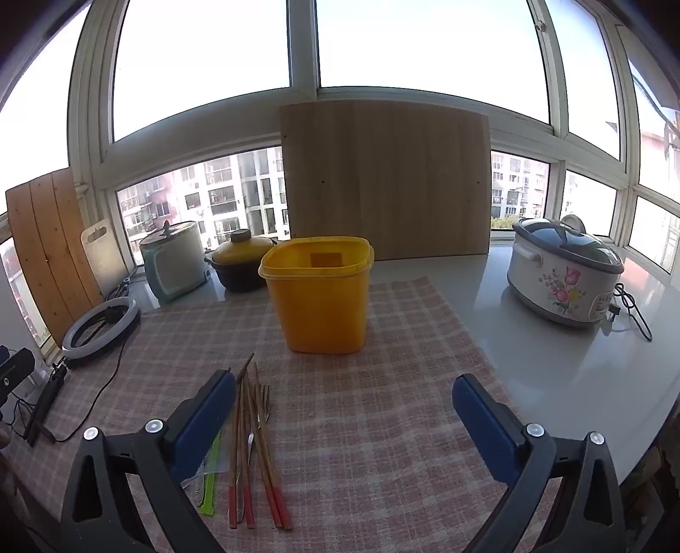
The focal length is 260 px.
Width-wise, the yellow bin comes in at 4.9 in.
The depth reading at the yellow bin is 11.8 in.
